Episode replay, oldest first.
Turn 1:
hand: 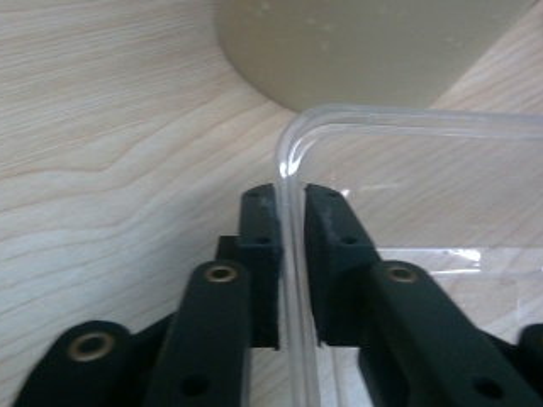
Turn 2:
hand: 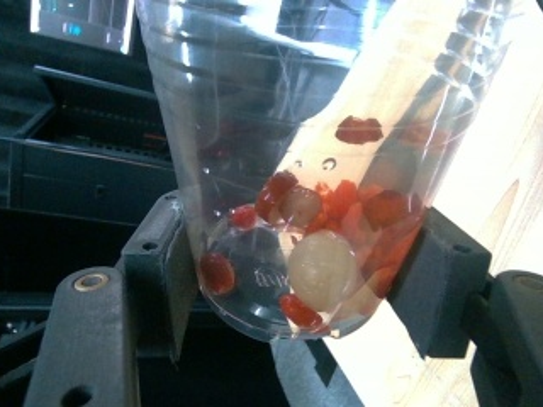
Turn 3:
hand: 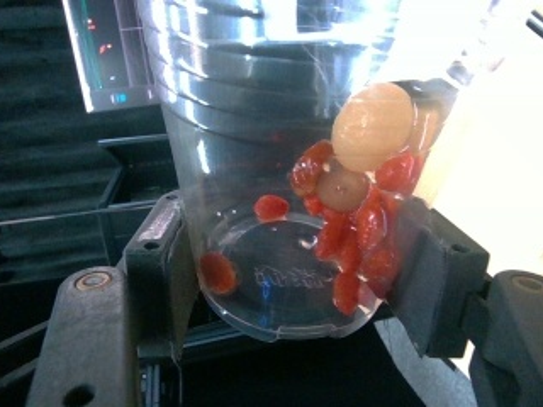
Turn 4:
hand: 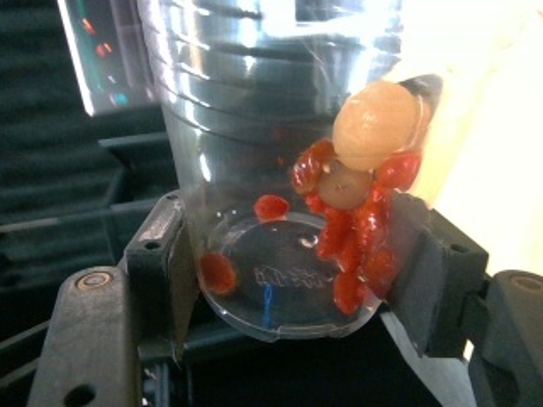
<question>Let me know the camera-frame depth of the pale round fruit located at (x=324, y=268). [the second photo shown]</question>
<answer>7.8cm</answer>
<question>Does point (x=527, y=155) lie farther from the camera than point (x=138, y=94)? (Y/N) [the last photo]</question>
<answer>N</answer>
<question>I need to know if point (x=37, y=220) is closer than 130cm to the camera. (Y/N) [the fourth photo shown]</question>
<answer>N</answer>
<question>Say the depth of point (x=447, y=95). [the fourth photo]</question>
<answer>6.2cm</answer>
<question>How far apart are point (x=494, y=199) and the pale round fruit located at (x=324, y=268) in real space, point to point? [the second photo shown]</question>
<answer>22.7cm</answer>
